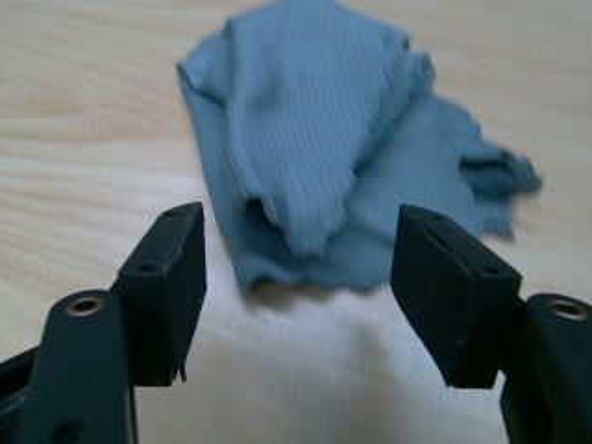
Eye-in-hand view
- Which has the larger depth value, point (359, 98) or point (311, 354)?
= point (359, 98)
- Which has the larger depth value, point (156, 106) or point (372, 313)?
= point (156, 106)
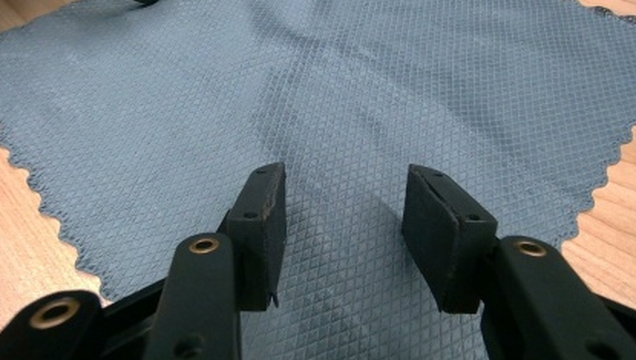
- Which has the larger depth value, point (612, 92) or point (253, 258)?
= point (612, 92)
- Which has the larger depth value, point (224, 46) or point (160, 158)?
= point (224, 46)
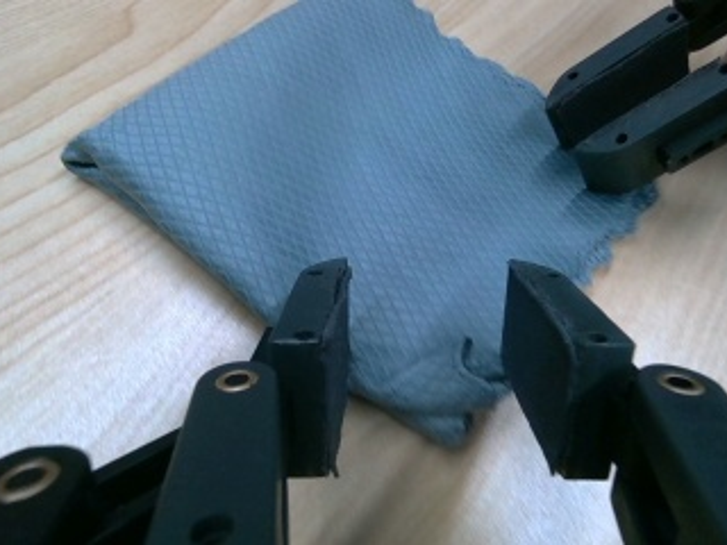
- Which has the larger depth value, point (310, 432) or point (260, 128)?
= point (260, 128)
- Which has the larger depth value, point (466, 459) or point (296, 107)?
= point (296, 107)
